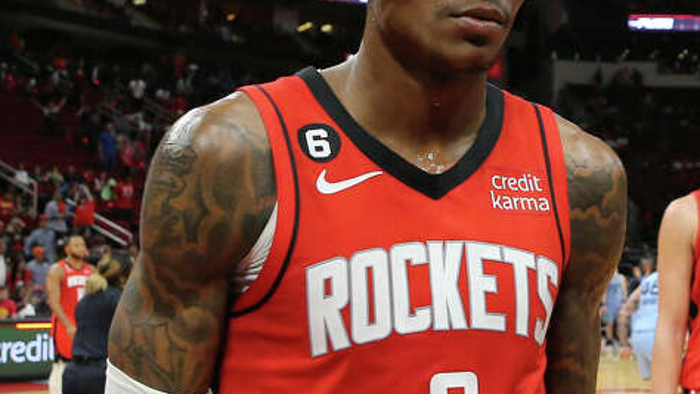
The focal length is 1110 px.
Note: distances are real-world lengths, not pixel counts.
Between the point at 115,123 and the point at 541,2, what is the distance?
648 inches

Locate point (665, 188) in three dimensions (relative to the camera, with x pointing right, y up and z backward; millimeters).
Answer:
(9634, 265, -34129)

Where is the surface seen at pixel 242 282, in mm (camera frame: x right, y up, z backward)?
(-157, -126, -1619)

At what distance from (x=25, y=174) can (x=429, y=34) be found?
2104cm

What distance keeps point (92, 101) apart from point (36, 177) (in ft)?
23.7

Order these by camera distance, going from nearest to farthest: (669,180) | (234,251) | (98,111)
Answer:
(234,251)
(98,111)
(669,180)

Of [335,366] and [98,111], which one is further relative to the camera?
[98,111]

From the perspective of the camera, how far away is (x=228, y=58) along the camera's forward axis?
35572 millimetres

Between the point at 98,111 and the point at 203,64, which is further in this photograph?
the point at 203,64

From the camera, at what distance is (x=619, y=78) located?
37154 mm

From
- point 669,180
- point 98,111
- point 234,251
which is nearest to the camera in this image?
point 234,251

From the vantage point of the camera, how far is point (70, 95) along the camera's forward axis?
92.4ft

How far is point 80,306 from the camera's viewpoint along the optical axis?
687 centimetres

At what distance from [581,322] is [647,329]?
1069 centimetres

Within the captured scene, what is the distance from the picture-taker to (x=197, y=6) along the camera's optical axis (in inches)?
1403

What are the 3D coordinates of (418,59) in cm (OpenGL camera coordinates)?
(10, 21, -169)

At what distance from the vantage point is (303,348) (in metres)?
1.60

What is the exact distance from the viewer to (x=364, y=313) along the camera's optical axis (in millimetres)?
1582

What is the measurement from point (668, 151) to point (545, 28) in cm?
574

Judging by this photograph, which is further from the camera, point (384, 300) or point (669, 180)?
point (669, 180)

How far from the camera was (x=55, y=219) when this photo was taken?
1969 cm

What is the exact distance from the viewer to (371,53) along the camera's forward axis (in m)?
1.77

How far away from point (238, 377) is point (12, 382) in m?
13.8
